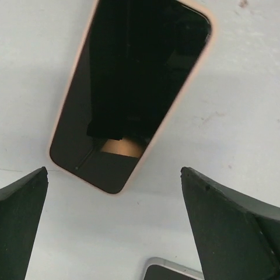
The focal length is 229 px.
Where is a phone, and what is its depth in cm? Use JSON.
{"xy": [129, 87], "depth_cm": 15.2}
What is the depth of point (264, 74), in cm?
13.4
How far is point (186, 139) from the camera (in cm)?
16.3
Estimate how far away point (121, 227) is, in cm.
21.4
